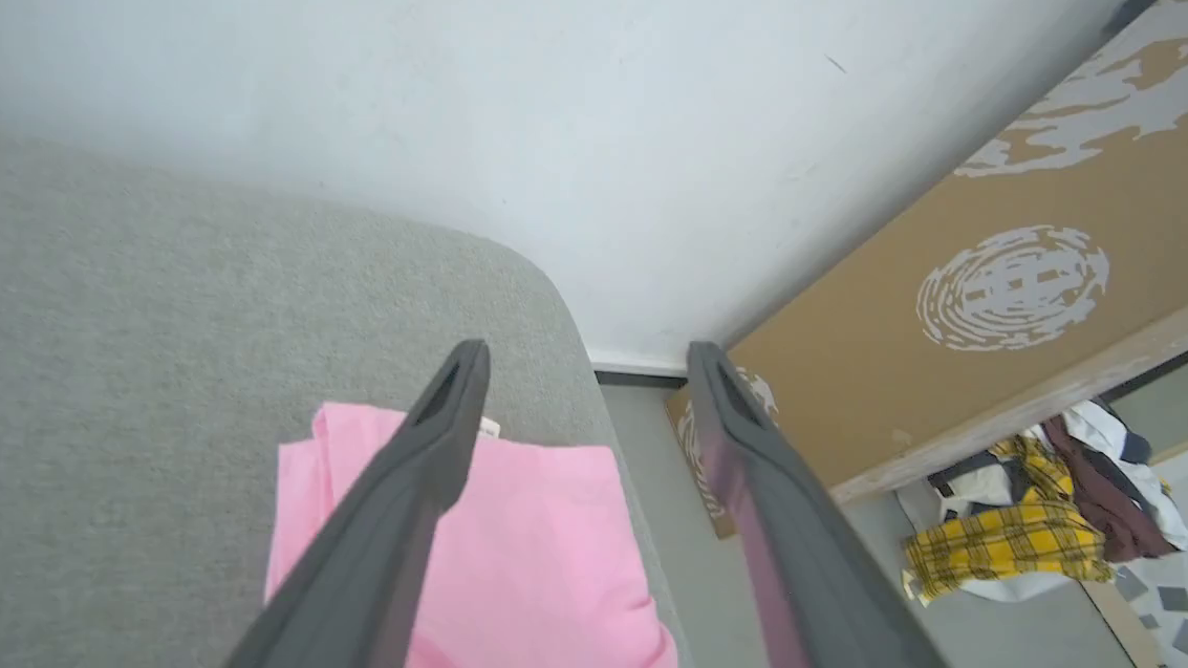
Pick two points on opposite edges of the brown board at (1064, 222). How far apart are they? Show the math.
Actual span ≈ 21.9 cm
Endpoints: (994, 137), (1148, 325)
Span in pixels = √((1148 − 994)² + (325 − 137)²) = 243 px
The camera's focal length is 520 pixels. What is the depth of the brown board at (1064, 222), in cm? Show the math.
Depth = focal length × actual span ÷ span in pixels = 520 × 21.9 ÷ 243 = 46.9 cm
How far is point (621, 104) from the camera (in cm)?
46.6
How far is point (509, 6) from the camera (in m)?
0.373
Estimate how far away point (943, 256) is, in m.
0.559
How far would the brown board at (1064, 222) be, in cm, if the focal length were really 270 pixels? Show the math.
Depth = focal length × actual span ÷ span in pixels = 270 × 21.9 ÷ 243 = 24.3 cm
